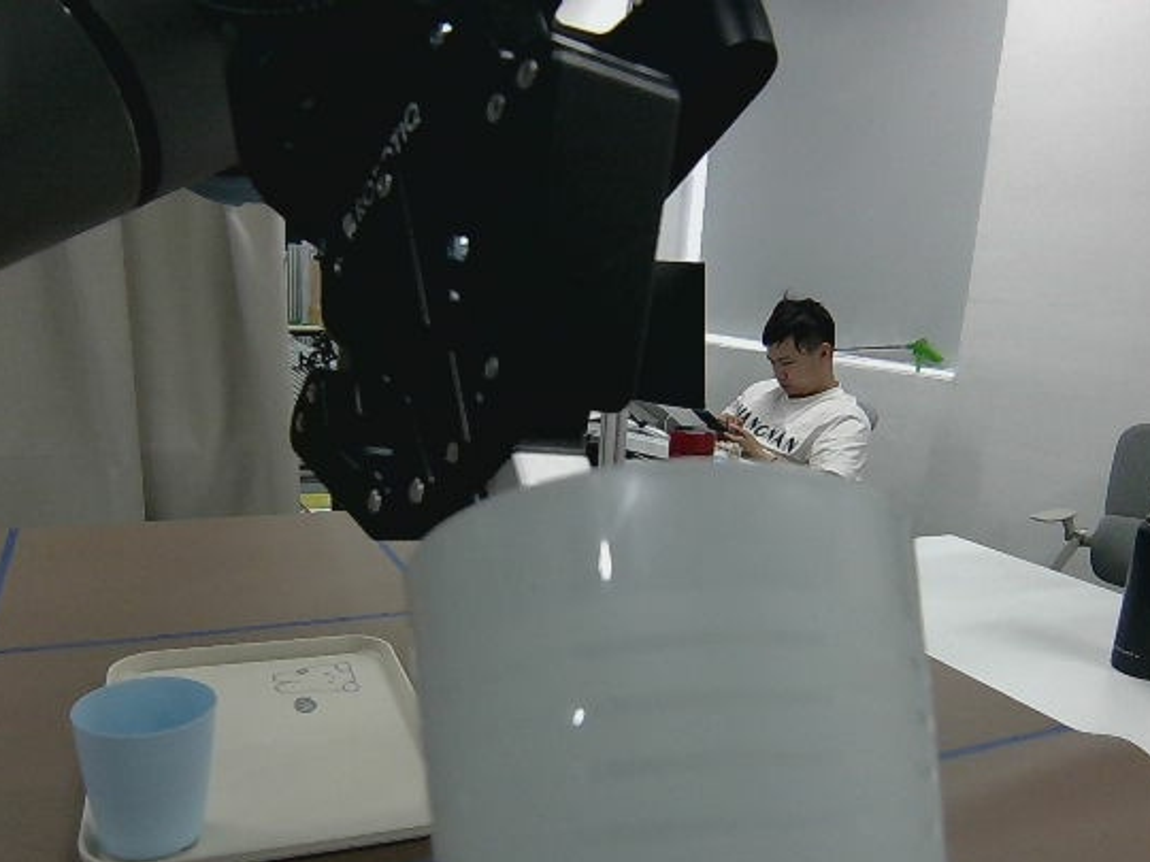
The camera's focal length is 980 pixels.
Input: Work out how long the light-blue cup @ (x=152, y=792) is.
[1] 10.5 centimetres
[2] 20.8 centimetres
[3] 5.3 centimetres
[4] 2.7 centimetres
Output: 1
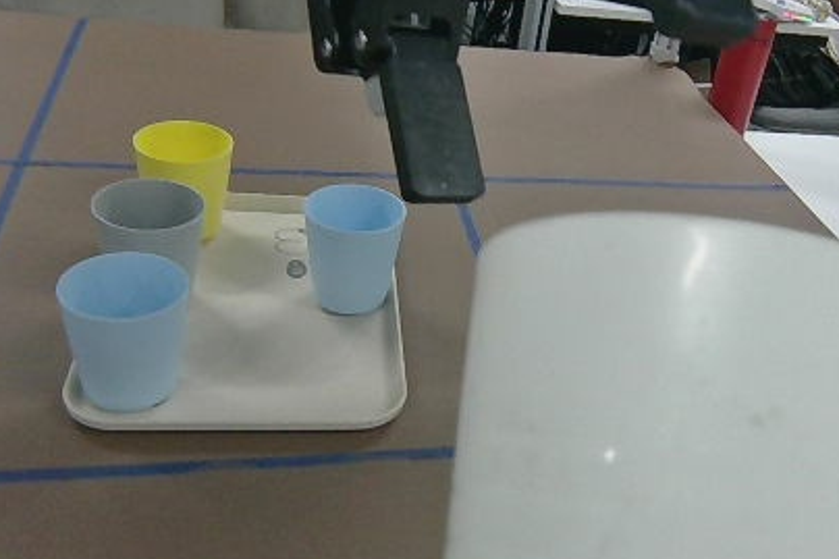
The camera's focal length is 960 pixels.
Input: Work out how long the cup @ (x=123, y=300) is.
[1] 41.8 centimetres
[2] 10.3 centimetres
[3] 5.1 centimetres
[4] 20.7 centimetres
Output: 2
